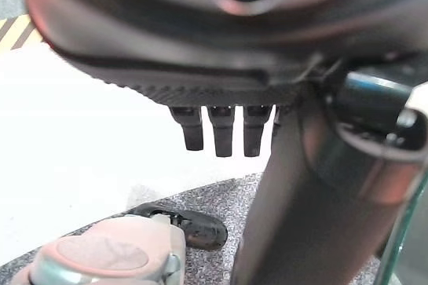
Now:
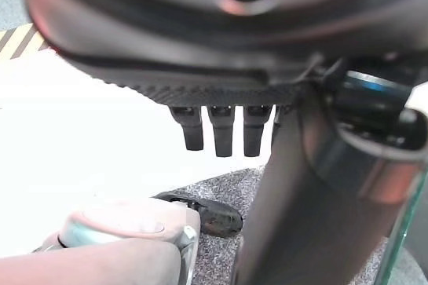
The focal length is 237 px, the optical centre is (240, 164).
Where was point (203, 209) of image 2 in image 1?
[186, 222]
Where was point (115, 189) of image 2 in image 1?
[92, 200]
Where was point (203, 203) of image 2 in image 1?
[187, 215]
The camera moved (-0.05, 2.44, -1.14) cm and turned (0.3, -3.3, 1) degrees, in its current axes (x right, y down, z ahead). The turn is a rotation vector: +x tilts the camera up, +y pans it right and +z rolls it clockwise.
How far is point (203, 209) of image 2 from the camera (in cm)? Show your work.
In image 1: (186, 222)
Lens distortion: small
Without the rotation = (186, 222) rotated by (-0.3, 3.3, -1) degrees = (201, 223)
Shift in y = 223 - 209 = 14 px
Pixels from centre = 223 - 164 = 59 px
Depth = (focal length * move down - pixels from centre * move ahead) / shift = (237 * 2.44 - 59 * (-1.14)) / 14 = (578.28 - (-67.26)) / 14 = 645.54 / 14 = 46.1 cm
